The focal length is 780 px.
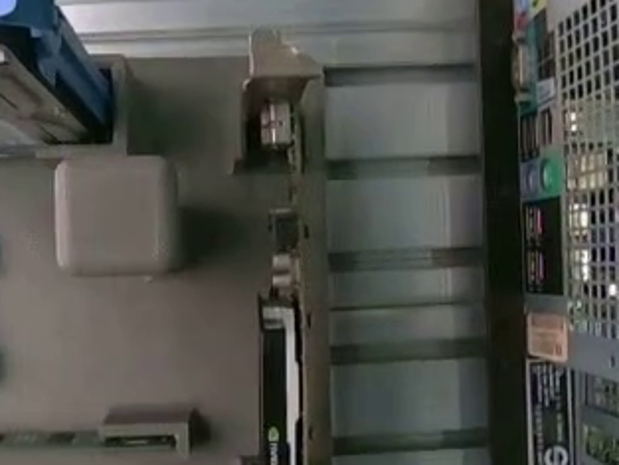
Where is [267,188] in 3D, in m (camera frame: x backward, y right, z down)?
(-0.332, -0.018, -0.018)

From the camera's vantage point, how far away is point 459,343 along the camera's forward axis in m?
0.341

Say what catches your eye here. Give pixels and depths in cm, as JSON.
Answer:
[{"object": "grey tray", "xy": [48, 359], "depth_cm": 31.9}]

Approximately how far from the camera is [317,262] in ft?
1.067

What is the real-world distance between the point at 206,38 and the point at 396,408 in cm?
17.9

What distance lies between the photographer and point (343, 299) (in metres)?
0.339

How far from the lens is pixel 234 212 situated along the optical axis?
1.082ft

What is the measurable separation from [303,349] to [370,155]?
117 millimetres

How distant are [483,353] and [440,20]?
0.475 feet

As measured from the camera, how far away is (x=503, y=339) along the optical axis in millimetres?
327

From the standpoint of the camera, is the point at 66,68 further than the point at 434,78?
No

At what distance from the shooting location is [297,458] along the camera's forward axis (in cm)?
25.2

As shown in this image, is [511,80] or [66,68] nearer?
[66,68]

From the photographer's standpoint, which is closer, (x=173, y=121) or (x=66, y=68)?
(x=66, y=68)

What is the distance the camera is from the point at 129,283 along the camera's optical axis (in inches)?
12.75

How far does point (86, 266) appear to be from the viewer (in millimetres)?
186

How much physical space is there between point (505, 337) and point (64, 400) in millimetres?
187

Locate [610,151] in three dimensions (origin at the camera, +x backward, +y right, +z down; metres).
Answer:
(-0.256, 0.095, -0.025)
